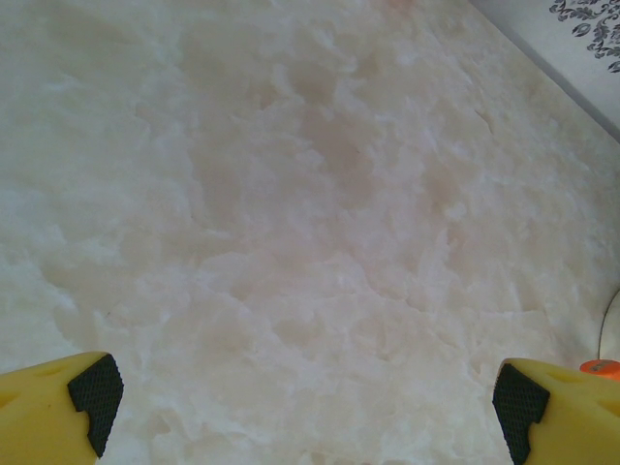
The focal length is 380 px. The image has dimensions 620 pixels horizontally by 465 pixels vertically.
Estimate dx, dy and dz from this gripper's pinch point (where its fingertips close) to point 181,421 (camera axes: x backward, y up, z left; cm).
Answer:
(-10.8, -6.5, 6.6)

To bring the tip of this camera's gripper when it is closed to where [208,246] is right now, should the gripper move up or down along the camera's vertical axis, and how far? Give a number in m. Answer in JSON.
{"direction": "up", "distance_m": 0.028}

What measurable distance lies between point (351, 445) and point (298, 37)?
28.5 centimetres

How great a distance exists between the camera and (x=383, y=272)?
273 mm

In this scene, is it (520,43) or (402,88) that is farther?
(520,43)

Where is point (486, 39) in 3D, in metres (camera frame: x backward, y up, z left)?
(-0.377, 0.196, -0.183)

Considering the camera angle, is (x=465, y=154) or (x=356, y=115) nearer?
(x=356, y=115)

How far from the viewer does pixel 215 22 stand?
25.6cm

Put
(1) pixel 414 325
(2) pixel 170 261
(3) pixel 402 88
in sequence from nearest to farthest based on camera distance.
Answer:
(2) pixel 170 261
(1) pixel 414 325
(3) pixel 402 88

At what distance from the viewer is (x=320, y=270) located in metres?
0.253

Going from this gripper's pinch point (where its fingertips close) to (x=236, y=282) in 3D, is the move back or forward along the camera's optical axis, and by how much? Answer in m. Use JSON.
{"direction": "forward", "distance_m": 0.135}

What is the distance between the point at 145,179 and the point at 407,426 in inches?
9.13

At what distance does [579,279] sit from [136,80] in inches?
16.38

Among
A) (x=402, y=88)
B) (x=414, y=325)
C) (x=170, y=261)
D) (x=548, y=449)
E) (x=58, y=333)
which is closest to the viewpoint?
(x=548, y=449)

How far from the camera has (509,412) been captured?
8.9 cm

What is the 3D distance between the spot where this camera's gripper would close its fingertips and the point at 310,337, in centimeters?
15.1

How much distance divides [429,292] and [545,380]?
0.214 meters

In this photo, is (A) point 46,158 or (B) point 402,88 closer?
(A) point 46,158

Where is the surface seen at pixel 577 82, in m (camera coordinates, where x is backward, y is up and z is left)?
(-0.420, 0.170, -0.306)

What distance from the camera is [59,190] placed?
0.199m

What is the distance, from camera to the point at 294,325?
0.238 meters

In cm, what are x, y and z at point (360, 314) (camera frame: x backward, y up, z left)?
(-25.9, -5.3, -3.9)

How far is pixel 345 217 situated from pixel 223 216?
8.6 cm

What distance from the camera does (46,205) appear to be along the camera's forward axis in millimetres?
195

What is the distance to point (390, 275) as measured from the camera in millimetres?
275

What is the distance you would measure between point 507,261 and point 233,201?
0.793ft

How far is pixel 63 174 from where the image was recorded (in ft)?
0.660
